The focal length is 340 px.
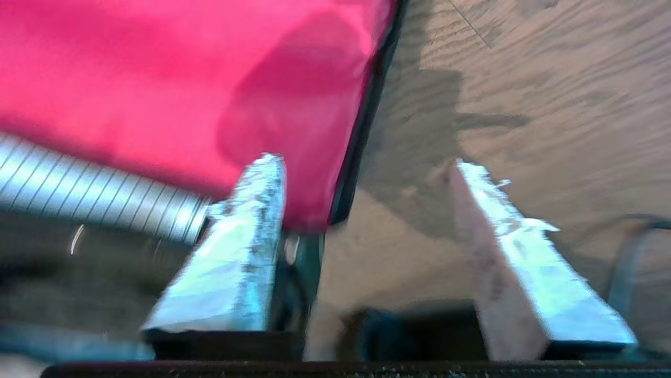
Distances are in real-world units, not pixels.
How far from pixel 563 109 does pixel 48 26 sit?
1.203 ft

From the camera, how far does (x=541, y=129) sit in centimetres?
26.4

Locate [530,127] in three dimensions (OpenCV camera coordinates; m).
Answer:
(0.150, -0.049, 0.263)

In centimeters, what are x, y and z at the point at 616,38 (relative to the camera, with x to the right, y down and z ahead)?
(18.0, -9.8, 21.7)

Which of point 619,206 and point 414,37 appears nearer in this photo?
point 414,37

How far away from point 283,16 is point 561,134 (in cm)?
22.7

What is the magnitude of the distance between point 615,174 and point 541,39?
0.15 metres

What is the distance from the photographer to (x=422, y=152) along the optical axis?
0.28 m

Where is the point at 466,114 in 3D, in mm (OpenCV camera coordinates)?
(99, -58, 259)

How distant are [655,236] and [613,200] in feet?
0.27

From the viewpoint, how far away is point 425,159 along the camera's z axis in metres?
0.29

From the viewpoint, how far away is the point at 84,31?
227mm

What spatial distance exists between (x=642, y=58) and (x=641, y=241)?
0.21 meters

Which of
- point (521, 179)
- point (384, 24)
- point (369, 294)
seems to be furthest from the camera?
point (369, 294)

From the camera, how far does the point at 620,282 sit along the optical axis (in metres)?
0.39

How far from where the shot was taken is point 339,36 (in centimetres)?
22.2

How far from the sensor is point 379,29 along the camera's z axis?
0.718 feet

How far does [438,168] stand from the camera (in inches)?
11.57

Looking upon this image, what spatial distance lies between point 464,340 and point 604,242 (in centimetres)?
21.6

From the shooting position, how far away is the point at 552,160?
0.925 ft

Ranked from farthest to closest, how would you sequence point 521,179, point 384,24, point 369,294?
point 369,294
point 521,179
point 384,24

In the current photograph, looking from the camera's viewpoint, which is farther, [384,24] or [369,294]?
[369,294]

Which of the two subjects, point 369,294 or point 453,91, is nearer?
point 453,91
